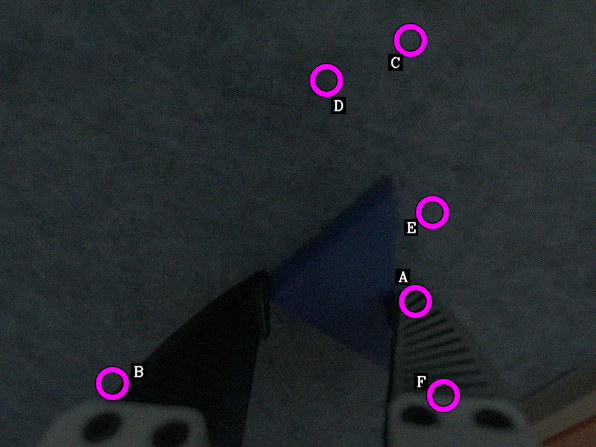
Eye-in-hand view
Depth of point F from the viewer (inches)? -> About 3.0 in
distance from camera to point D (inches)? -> About 3.2 in
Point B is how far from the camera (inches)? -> About 6.2 in
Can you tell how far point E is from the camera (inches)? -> About 3.8 in
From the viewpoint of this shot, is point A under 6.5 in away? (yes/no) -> Yes
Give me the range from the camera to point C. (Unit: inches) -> About 3.0 in
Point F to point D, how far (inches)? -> About 2.5 in
